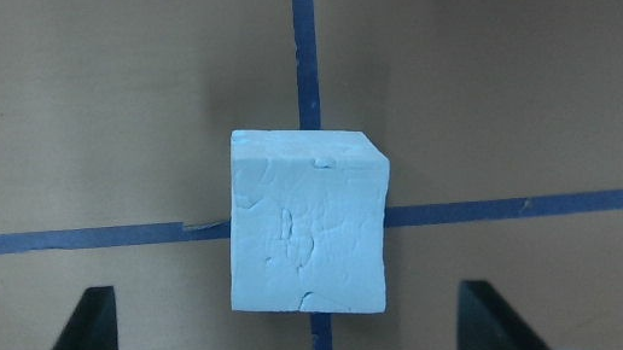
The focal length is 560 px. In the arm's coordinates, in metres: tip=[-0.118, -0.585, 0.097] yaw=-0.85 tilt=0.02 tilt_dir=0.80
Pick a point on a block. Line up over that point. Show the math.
Block: pixel (307, 188)
Where the gripper would land: (274, 236)
Gap right in the picture ≈ 0.012 m
Gap up in the picture ≈ 0.019 m
Picture right, in the arm's axes = (cos(yaw), sin(yaw)) = (cos(-0.85), sin(-0.85)) = (0.660, -0.751)
Picture up, in the arm's axes = (-sin(yaw), cos(yaw)) = (0.751, 0.660)
Move = gap right * picture right + gap up * picture up = 0.012 * (0.660, -0.751) + 0.019 * (0.751, 0.660) = (0.022, 0.004) m
Goal = tip + move = (-0.118, -0.585) + (0.022, 0.004) = (-0.096, -0.581) m
Distance to move = sqrt(0.022^2 + 0.004^2) = 0.022 m
Already lined up (within 0.02 m)? 0.022 >= 0.02, so no
